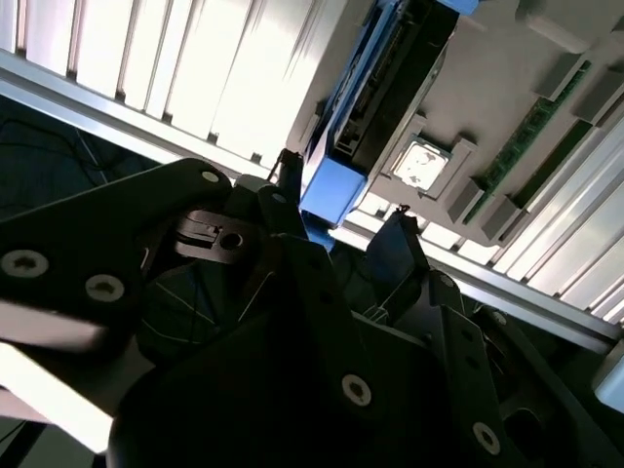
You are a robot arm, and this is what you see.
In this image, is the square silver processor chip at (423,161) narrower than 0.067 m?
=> Yes
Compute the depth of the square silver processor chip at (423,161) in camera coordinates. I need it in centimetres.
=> 29.8 cm
